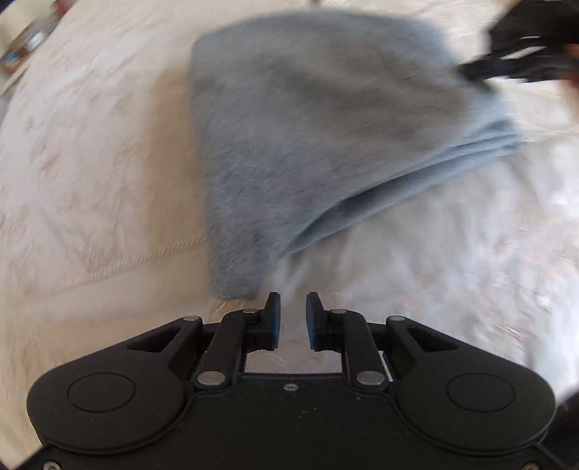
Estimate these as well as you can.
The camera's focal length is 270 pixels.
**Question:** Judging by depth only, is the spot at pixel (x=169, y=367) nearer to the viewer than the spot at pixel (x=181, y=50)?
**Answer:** yep

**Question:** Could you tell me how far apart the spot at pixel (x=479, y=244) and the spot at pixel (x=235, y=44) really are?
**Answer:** The estimated distance from the spot at pixel (x=235, y=44) to the spot at pixel (x=479, y=244) is 27.9 cm.

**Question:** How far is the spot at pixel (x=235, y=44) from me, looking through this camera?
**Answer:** The depth of the spot at pixel (x=235, y=44) is 19.1 cm.

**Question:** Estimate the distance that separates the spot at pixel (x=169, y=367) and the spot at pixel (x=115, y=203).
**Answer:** As the crow flies, the spot at pixel (x=169, y=367) to the spot at pixel (x=115, y=203) is 20.8 cm.

